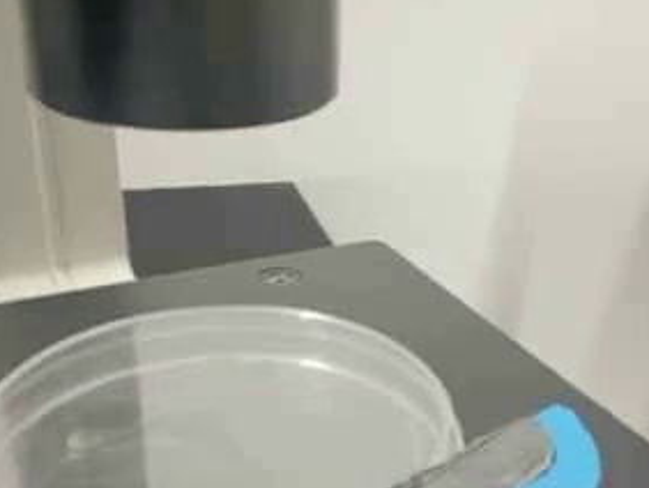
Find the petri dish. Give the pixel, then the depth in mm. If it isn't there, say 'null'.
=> 201,427, 195 mm
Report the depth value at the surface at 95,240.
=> about 306 mm
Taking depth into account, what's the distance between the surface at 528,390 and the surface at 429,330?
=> about 34 mm
